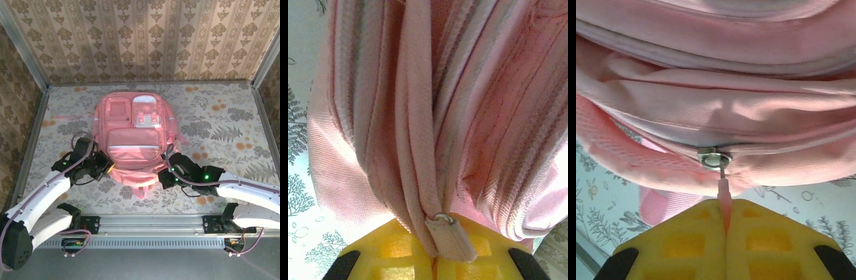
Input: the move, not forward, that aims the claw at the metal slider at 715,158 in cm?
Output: left by 0.4 cm and up by 0.1 cm
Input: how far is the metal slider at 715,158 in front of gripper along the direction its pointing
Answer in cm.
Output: 3.0 cm
